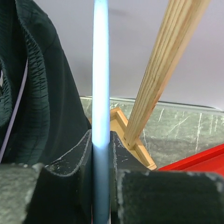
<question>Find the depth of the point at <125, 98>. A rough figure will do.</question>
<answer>72 centimeters</answer>
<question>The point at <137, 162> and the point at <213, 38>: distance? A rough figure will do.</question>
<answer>51 centimeters</answer>
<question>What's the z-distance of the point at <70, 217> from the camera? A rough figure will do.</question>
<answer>7 centimeters</answer>
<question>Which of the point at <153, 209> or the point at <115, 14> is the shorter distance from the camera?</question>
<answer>the point at <153, 209></answer>
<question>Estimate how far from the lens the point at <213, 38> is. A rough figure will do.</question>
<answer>47 centimeters</answer>
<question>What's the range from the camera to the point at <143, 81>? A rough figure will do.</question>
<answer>37 centimeters</answer>
